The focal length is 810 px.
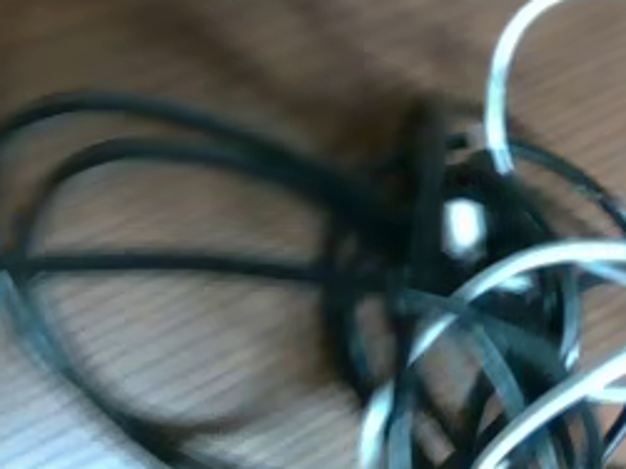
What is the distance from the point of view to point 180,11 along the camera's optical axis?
0.208 meters

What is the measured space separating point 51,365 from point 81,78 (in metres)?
0.069

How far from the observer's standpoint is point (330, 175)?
0.715 feet

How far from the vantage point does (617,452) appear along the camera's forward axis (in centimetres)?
25.8

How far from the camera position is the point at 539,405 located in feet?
0.644

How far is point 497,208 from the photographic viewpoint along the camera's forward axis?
0.215 metres

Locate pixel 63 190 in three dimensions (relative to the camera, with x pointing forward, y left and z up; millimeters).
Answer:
(197, 59, 10)

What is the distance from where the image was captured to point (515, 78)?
245 millimetres

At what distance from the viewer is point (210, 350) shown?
0.210m

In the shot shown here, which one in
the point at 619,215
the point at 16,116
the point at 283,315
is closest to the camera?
the point at 16,116

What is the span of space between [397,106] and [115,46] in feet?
0.254

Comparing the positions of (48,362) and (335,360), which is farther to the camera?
(335,360)

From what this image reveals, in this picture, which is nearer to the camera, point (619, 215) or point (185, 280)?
point (185, 280)

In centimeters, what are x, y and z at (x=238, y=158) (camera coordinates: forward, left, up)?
(21.3, 1.9, 2.0)

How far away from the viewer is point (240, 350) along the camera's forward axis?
21.3 centimetres

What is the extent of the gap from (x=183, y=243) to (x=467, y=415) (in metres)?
0.092

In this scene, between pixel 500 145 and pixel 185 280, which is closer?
pixel 185 280

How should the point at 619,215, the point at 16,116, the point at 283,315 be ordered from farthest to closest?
1. the point at 619,215
2. the point at 283,315
3. the point at 16,116

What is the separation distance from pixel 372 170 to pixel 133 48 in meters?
0.071

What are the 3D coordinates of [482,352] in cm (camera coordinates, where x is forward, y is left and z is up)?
(20.3, -4.3, -3.0)

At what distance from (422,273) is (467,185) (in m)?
0.028

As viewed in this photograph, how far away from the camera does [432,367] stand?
0.230 meters
